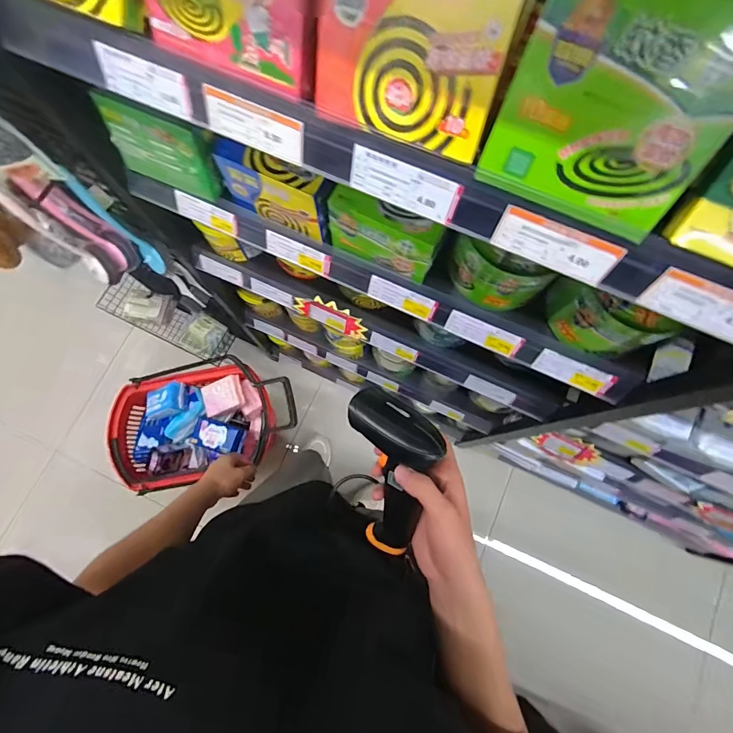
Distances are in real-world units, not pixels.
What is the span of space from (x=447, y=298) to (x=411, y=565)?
0.325 metres

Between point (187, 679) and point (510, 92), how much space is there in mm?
496

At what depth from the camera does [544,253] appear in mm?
331

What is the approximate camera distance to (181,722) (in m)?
0.299

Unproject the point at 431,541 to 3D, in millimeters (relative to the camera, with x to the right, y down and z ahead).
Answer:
(60, 160, 364)

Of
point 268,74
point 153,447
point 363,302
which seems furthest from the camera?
point 153,447

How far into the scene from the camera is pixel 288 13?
11.42 inches

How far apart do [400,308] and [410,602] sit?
35.9cm

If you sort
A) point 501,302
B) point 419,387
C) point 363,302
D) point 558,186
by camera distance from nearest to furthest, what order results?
point 558,186
point 501,302
point 363,302
point 419,387

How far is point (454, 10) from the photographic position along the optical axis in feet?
0.820

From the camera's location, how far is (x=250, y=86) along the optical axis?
0.335 m

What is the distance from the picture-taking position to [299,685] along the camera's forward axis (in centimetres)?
33.4

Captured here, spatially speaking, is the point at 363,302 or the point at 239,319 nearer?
the point at 363,302

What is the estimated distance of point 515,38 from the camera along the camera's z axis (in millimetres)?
249

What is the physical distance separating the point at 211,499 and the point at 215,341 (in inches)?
26.67

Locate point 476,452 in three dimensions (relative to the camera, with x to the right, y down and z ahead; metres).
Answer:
(0.460, 0.360, 1.658)

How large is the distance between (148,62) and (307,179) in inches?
6.86

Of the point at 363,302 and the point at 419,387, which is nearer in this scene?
the point at 363,302

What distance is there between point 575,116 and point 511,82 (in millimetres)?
48

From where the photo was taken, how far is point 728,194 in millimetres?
263

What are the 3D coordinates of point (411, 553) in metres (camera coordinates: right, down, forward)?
(0.047, 0.194, 0.411)

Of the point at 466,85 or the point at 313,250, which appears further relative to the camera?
the point at 313,250

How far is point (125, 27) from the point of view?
0.338 meters
